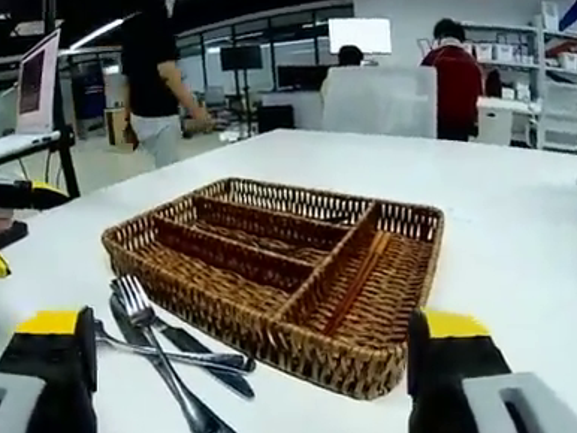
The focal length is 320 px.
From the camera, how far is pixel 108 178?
3.144 metres

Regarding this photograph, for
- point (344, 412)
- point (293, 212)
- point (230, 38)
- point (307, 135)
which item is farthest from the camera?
point (230, 38)

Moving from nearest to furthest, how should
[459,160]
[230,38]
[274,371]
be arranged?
[274,371] → [459,160] → [230,38]

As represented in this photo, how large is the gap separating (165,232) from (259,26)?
17.964 feet

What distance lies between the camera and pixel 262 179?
67.2 centimetres

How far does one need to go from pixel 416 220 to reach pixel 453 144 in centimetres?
69.8

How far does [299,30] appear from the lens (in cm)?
473.8

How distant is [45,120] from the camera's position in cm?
54.4

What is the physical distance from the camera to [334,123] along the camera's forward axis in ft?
4.017

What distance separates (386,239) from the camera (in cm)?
39.4

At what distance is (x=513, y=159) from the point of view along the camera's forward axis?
76.6 cm

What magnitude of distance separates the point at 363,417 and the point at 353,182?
493 mm

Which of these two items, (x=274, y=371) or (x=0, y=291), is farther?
(x=0, y=291)

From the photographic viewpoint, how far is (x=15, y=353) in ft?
0.203

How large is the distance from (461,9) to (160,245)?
5019 mm

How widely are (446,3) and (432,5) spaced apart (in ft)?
0.727

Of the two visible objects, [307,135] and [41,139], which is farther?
[307,135]

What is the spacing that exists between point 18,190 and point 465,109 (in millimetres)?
2358

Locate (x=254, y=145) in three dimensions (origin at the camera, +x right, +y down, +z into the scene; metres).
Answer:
(-0.105, -0.225, 0.982)

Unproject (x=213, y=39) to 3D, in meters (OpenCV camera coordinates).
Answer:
(-1.269, -3.120, 4.848)

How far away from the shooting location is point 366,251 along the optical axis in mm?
376

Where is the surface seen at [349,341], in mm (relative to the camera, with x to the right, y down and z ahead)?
(54, 108, 257)

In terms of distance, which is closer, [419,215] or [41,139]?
[419,215]
